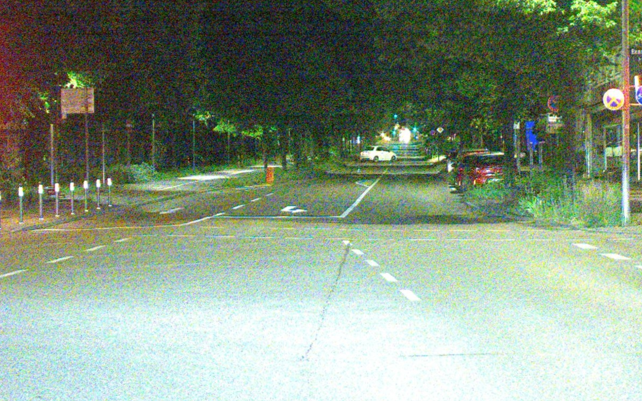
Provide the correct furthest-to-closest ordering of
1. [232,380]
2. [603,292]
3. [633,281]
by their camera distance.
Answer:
[633,281]
[603,292]
[232,380]

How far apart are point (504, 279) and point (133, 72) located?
150 ft

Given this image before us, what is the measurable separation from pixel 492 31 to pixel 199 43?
32075 millimetres

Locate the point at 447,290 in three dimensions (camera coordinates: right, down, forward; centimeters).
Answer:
(140, 99, 2039)

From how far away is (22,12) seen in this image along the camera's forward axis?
202ft

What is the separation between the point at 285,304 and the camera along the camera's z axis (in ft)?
60.1

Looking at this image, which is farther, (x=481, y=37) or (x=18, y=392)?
(x=481, y=37)

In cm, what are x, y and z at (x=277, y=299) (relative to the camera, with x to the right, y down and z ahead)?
(-45, 101, 1905)

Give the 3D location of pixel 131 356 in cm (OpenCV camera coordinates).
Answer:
(-138, 113, 1348)

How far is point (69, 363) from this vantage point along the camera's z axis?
13019 millimetres

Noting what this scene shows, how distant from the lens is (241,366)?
12879 millimetres

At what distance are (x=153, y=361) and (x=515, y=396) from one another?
2.88m

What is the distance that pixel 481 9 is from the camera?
132ft

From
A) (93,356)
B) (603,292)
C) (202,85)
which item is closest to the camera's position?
(93,356)

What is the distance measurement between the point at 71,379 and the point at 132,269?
11.2 metres

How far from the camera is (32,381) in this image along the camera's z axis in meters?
12.0

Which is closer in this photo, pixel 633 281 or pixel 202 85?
pixel 633 281

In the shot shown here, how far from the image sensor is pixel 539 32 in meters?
39.9

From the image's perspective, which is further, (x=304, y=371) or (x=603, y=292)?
(x=603, y=292)

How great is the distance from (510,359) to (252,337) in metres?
2.47

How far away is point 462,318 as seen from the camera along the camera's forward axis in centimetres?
1682

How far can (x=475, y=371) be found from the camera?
12657mm

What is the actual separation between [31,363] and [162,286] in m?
7.65
